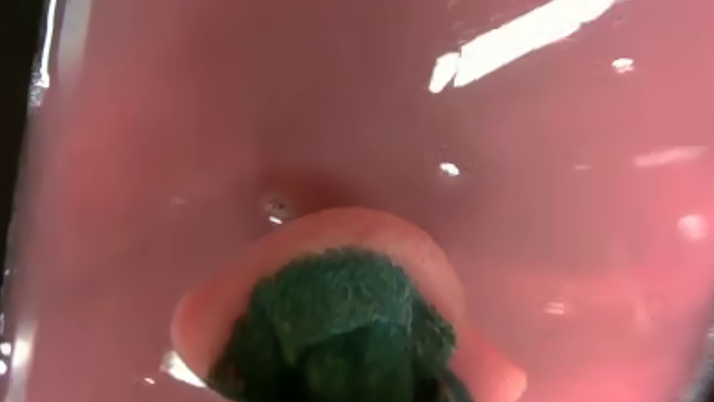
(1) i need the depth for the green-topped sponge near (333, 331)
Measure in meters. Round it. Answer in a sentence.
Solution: The green-topped sponge near (333, 331) lies at roughly 0.09 meters from the camera.
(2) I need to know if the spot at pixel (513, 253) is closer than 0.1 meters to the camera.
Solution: no
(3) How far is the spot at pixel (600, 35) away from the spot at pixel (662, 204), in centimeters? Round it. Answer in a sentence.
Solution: In the real scene, the spot at pixel (600, 35) and the spot at pixel (662, 204) are separated by 4 centimeters, point to point.
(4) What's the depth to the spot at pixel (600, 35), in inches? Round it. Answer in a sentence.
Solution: The spot at pixel (600, 35) appears at a camera distance of 5 inches.
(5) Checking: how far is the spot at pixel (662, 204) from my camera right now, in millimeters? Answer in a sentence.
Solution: From the lens, the spot at pixel (662, 204) is about 131 millimeters away.
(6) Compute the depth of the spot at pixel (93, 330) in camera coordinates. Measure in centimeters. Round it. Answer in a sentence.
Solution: The distance between the lens and the spot at pixel (93, 330) is 15 centimeters.
